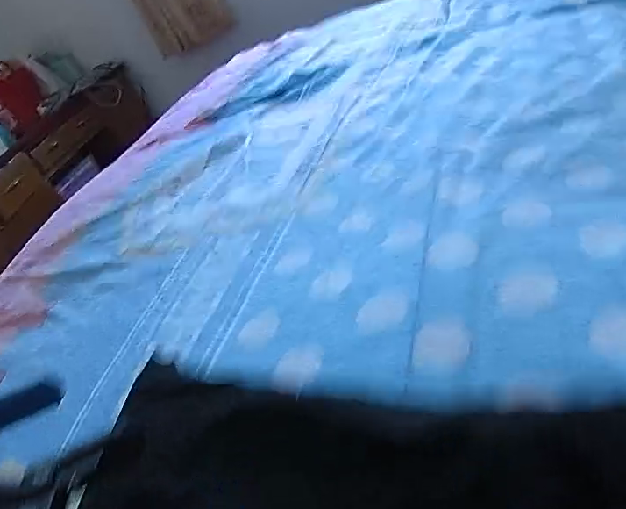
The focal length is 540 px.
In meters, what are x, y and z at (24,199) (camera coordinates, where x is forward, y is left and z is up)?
(1.901, 1.113, 0.276)

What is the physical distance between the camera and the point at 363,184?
449 millimetres

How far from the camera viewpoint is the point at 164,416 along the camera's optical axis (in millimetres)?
255

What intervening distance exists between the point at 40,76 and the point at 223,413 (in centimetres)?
281.0

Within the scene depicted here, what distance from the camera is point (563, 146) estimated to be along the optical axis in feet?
1.178

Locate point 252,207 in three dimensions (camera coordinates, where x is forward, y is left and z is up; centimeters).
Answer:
(52.2, 5.8, 4.7)

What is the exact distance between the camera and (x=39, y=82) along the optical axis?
246.8 centimetres

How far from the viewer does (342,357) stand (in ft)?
0.934

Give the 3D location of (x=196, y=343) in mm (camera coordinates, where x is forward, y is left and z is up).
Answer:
(372, 82, -61)

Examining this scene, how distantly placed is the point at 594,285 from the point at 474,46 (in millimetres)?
501

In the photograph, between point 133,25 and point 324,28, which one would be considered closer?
point 324,28

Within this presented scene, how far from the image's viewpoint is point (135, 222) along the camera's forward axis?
0.665 meters

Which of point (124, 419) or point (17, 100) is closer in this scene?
point (124, 419)

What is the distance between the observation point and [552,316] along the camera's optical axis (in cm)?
23.6

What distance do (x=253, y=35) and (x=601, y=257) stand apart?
2390 millimetres

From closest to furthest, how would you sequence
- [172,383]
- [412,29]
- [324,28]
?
1. [172,383]
2. [412,29]
3. [324,28]

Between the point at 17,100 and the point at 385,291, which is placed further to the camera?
the point at 17,100

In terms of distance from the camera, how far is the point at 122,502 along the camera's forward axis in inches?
9.15

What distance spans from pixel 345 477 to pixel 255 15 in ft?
8.067

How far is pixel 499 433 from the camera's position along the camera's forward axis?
0.151m

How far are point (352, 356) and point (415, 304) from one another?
46 millimetres

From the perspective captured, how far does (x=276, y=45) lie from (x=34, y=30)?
1968 mm

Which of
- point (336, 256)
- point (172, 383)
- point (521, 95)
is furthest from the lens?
point (521, 95)
